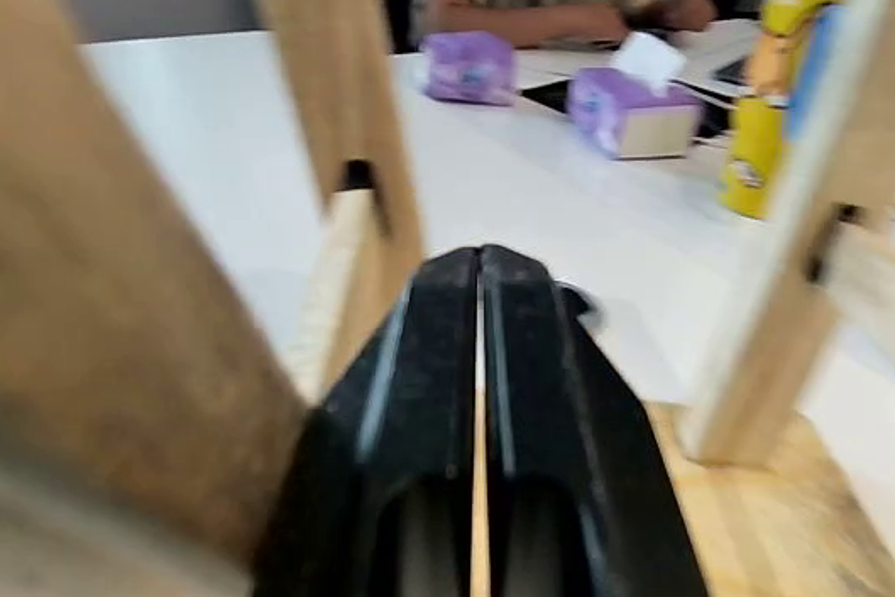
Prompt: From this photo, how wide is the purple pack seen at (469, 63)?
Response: Just about 11.0 cm.

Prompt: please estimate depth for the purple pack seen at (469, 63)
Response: It's about 64.0 cm away.

